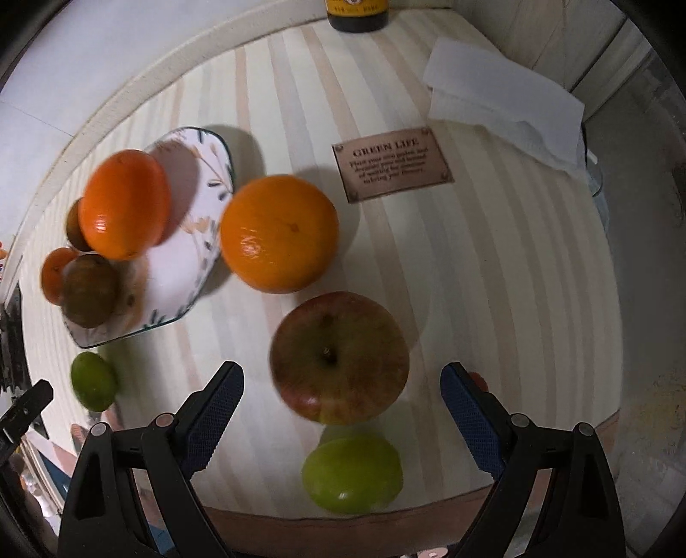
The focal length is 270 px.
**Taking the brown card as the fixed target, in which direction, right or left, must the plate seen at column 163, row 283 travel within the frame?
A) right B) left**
A

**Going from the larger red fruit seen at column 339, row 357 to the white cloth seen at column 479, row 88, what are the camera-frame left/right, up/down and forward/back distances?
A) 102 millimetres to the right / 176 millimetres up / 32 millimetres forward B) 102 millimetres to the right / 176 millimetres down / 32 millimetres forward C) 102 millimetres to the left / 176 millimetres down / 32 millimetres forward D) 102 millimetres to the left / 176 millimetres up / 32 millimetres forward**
A

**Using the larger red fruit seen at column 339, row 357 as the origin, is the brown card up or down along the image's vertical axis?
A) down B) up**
B

